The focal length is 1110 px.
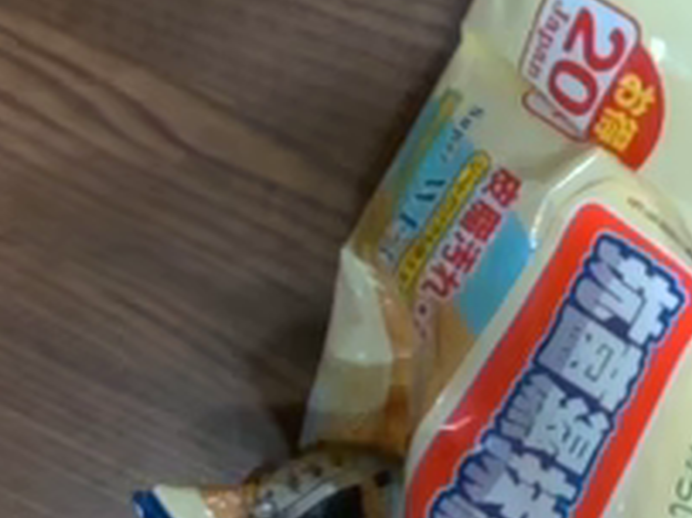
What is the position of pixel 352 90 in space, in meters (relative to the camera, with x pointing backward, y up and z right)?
(-0.267, 0.040, 0.002)

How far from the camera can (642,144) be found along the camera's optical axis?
0.209 metres

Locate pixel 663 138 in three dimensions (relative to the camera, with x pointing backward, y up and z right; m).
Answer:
(-0.208, 0.023, 0.061)

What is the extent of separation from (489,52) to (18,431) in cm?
16.4

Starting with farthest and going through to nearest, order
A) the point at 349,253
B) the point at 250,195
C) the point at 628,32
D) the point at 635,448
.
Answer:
the point at 250,195
the point at 349,253
the point at 635,448
the point at 628,32

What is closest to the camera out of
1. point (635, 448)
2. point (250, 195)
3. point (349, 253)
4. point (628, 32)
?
point (628, 32)

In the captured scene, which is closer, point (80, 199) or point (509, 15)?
point (509, 15)

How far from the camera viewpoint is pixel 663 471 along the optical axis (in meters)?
0.235

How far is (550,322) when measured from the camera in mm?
217

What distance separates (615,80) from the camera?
208mm

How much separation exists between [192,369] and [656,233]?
0.418 feet

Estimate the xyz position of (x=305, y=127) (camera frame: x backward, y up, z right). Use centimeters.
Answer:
(-27.1, 3.2, -0.9)

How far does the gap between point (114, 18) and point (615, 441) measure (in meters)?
0.156

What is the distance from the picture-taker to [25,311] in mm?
297

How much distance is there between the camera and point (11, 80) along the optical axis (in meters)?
0.286

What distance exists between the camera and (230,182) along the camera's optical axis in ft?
0.911

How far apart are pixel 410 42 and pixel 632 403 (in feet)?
0.324

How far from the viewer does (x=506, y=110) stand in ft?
0.737

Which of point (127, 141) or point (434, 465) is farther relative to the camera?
point (127, 141)

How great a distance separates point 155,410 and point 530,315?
0.118 meters

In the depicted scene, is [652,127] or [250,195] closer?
[652,127]

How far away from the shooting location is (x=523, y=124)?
222 mm

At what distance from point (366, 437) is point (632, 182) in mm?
86
